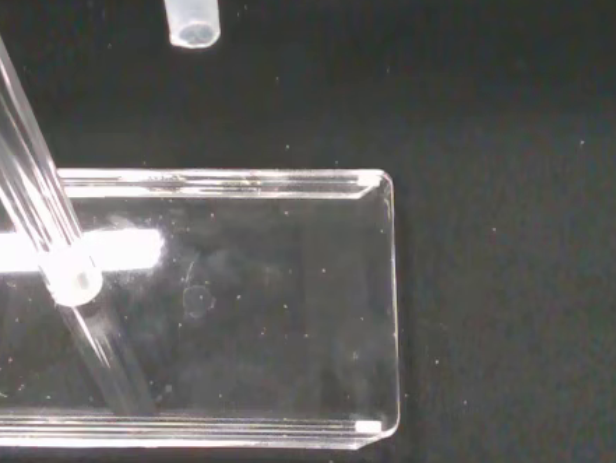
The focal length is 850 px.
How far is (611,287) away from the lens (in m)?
0.268

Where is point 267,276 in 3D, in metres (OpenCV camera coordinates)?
(-0.013, 0.014, 0.274)

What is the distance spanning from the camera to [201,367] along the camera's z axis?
25.6 cm

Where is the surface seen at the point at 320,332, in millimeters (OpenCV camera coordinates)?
(4, 31, 261)

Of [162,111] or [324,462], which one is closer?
[324,462]

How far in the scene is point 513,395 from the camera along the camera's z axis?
9.73 inches

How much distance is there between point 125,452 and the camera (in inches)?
9.53

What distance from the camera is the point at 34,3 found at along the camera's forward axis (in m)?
0.367

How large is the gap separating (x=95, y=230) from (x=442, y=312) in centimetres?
11.8

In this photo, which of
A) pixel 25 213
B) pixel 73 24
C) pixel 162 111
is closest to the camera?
pixel 25 213

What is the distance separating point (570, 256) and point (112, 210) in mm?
153

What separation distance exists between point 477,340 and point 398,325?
24 mm

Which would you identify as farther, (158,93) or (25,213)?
(158,93)

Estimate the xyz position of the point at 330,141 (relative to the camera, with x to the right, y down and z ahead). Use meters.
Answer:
(0.008, -0.033, 0.311)

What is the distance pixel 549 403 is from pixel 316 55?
0.166 m

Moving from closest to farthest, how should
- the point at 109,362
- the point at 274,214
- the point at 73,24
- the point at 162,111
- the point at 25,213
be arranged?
1. the point at 25,213
2. the point at 109,362
3. the point at 274,214
4. the point at 162,111
5. the point at 73,24

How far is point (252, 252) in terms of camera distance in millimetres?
279

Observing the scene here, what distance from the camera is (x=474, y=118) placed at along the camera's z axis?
31.5cm

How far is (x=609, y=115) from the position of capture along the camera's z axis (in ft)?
1.023

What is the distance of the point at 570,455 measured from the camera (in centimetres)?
23.6

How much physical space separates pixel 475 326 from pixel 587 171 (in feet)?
0.250

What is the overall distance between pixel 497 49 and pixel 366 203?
9.5 centimetres

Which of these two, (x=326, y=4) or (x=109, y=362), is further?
(x=326, y=4)
